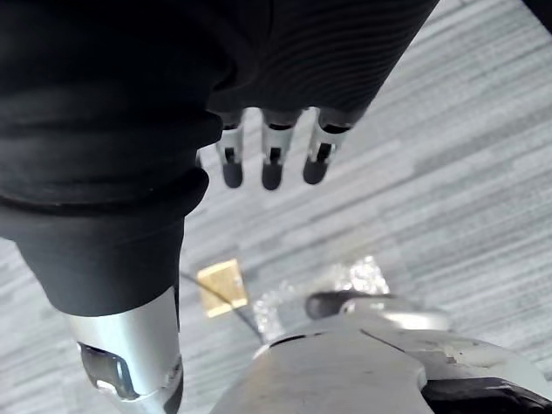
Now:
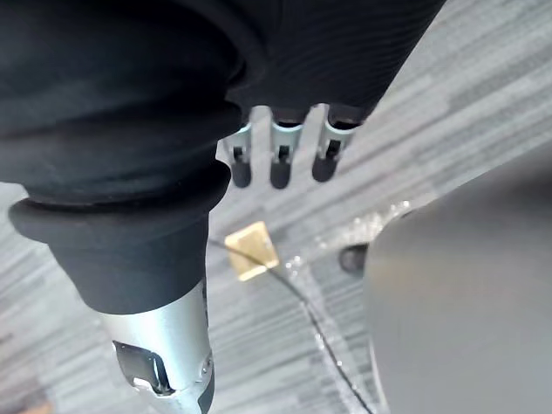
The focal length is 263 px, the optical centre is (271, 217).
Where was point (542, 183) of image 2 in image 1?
moved
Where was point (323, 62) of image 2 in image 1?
on the gripper
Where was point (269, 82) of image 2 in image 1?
on the gripper
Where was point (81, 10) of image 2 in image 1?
on the gripper
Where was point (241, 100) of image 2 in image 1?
on the gripper
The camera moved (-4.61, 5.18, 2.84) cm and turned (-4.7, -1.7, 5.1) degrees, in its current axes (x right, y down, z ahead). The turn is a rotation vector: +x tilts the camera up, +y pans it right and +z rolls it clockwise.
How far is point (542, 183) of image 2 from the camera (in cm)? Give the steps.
Match in image 1: it moved, so can't triangulate
Depth by eye: about 9.8 cm
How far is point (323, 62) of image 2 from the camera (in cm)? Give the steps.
Match in image 1: it moves with the camera, so can't triangulate
Depth by eye: about 6.5 cm
